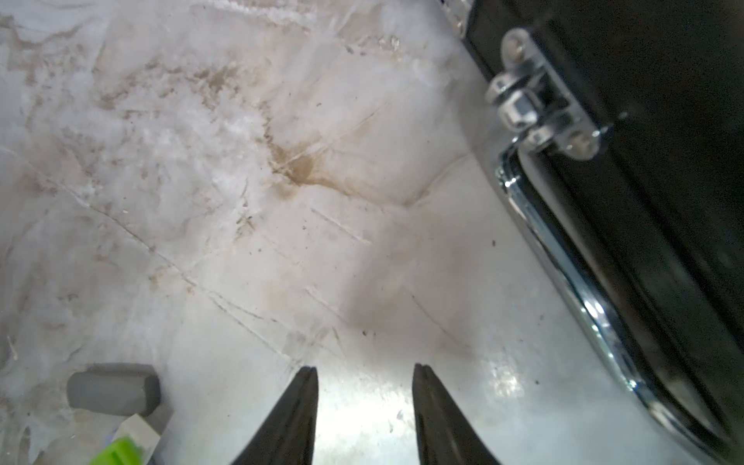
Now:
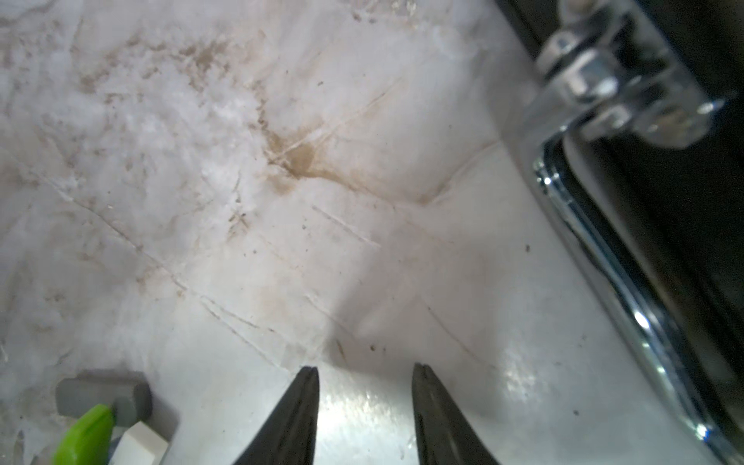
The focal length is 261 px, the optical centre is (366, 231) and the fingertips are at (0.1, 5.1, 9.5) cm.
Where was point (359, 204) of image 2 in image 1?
[352, 207]
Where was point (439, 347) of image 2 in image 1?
[422, 330]
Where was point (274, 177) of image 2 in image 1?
[277, 184]
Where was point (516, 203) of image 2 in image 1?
[484, 205]
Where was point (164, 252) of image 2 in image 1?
[176, 252]
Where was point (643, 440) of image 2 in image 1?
[592, 402]
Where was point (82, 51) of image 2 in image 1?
[103, 72]
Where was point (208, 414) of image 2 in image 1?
[214, 400]
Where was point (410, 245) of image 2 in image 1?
[396, 242]
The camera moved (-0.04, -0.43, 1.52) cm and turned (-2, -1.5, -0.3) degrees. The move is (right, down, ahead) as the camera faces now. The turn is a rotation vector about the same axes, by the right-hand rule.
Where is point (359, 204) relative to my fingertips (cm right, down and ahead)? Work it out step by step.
In image 1: (352, 207)
Lens distortion: small
Corrected for the turn = (352, 207) rotated by (2, 1.5, 0.3) degrees = (359, 198)
Parallax in y = 198 - 204 = -6 px, too small to triangulate
Estimated depth ≈ 9.8 cm
Right of the camera = (x - centre x) × depth / focal length = (359 - 366) × 9.8 / 261 = -0.3 cm
Down from the camera = (y - centre y) × depth / focal length = (204 - 231) × 9.8 / 261 = -1.0 cm
Offset = (right, down, depth) - fingertips = (-0.3, -1.0, 9.8) - (0.1, 5.1, 9.5) = (-0.4, -6.1, 0.3) cm
Between the fingers? no
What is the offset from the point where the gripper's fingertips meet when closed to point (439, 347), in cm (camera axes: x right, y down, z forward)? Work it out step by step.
In image 1: (422, 330)
Lens distortion: small
Corrected for the turn = (422, 330) rotated by (2, 1.5, 0.3) degrees = (428, 321)
Parallax in y = 321 - 347 = -26 px
Pixels from centre = 321 - 231 = 90 px
Depth = (focal length × move down - pixels from centre × move ahead) / parallax = (261 × (-0.43) - 90 × 1.52) / (-26) = (-112.23 - 136.8) / (-26) = -249.03 / (-26) = 9.6 cm
Right of the camera ≈ 2.7 cm
Down from the camera ≈ 4.0 cm
Offset = (right, down, depth) - fingertips = (2.7, 4.0, 9.6) - (0.1, 5.1, 9.5) = (2.6, -1.1, 0.1) cm
Between the fingers? maybe
